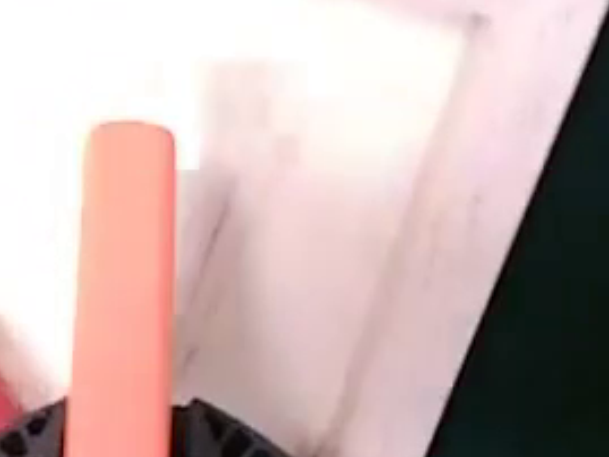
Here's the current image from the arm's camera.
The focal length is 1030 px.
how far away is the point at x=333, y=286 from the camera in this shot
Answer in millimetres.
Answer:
129 millimetres
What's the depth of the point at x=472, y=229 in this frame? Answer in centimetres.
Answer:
12.7 centimetres
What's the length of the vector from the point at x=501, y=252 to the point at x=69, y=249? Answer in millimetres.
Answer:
53 millimetres
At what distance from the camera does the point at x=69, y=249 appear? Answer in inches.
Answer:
5.0 inches
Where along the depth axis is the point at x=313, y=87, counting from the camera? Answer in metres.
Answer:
0.120 metres
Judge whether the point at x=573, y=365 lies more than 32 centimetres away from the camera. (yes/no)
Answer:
no
